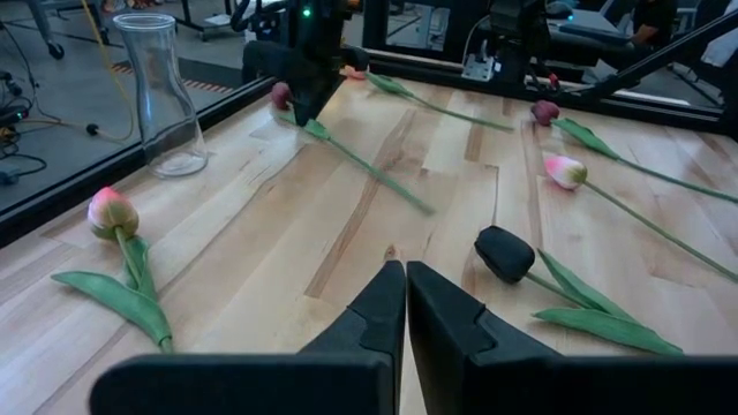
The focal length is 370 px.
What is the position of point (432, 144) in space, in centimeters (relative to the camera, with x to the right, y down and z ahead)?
(7.9, -8.6, 48.7)

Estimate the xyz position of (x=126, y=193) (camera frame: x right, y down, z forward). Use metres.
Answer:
(-0.232, -0.017, 0.349)

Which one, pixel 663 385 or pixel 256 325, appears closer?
pixel 663 385

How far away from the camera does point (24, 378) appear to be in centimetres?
20.4

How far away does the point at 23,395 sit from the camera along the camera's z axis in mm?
197

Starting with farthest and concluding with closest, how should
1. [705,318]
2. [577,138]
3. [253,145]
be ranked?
[577,138] → [253,145] → [705,318]

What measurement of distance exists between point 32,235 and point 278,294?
20.8 centimetres

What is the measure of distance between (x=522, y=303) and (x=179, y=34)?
195.22 inches

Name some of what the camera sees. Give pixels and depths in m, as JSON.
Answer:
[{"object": "maroon tulip", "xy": [279, 95], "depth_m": 0.505}]

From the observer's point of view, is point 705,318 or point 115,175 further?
point 115,175

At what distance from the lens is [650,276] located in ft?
1.03

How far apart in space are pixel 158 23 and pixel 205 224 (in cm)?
17.5

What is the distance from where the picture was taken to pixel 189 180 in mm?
374

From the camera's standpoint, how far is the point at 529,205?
1.270ft

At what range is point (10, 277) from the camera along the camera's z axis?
259 millimetres

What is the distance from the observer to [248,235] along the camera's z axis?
31.5 centimetres

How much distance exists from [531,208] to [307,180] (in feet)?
0.77

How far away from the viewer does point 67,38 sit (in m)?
3.63
